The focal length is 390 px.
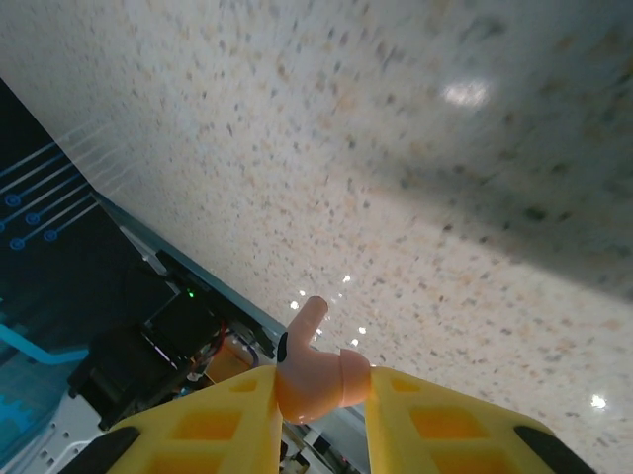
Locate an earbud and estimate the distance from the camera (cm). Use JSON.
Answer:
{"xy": [315, 379], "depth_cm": 8.5}

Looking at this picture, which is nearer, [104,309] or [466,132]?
[466,132]

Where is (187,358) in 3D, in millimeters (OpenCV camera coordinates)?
(-139, 126, 411)

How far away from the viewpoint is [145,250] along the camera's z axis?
0.603 metres

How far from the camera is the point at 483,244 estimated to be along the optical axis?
91mm

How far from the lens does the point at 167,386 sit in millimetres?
396

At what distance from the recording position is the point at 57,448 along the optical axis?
0.363m

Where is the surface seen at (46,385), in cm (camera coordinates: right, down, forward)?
(-44.3, 23.7, 62.7)

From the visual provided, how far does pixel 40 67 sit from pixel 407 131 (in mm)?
301

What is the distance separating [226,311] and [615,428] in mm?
350

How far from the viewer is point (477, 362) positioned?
5.22 inches

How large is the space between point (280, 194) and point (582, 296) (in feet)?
0.331

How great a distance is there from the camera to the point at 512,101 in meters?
0.063

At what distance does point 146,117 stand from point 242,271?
0.398ft

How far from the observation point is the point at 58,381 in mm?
642

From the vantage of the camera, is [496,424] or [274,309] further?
[274,309]

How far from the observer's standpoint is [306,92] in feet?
0.318

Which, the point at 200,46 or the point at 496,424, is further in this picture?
the point at 200,46
